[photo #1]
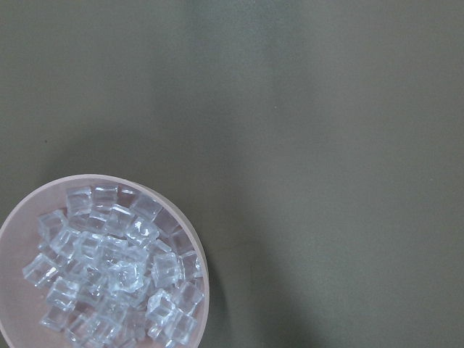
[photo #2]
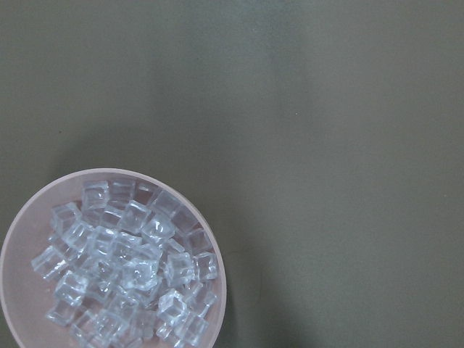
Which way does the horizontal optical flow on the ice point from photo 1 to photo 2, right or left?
left
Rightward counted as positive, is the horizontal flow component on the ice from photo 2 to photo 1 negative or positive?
positive
